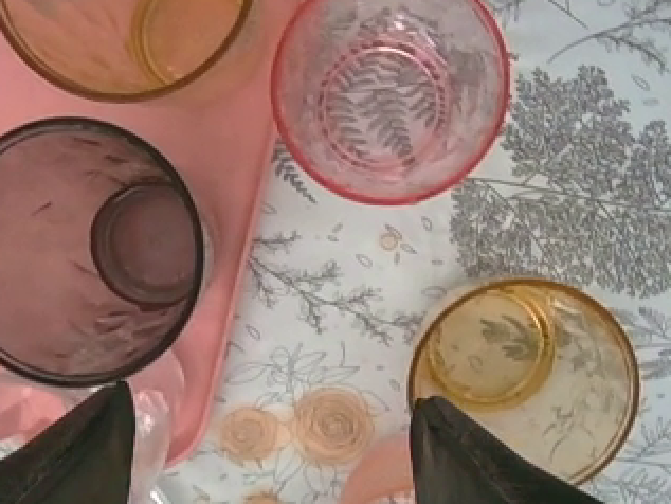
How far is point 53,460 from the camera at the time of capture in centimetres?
10.4

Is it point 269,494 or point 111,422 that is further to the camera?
point 269,494

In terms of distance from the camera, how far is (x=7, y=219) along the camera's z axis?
0.28 meters

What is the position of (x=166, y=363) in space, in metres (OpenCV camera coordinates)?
(-0.081, 0.053, 0.392)

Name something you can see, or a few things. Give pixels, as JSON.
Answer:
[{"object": "dark brown glass", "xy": [70, 248]}, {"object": "pink-rimmed glass", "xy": [388, 81]}]

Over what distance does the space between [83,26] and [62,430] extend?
230mm

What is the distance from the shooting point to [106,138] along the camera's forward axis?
25.7 cm

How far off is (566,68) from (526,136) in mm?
34

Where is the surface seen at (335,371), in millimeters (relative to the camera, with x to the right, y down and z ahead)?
(0, 58, 398)

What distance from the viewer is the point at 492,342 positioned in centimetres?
39.4

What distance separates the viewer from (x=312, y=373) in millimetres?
399

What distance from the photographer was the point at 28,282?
0.987ft

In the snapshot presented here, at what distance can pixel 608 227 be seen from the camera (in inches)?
15.33

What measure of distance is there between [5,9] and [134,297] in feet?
0.54

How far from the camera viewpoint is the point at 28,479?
3.80 inches

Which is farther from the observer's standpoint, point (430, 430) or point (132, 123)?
point (132, 123)

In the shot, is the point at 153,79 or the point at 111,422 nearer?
the point at 111,422

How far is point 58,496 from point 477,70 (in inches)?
10.65
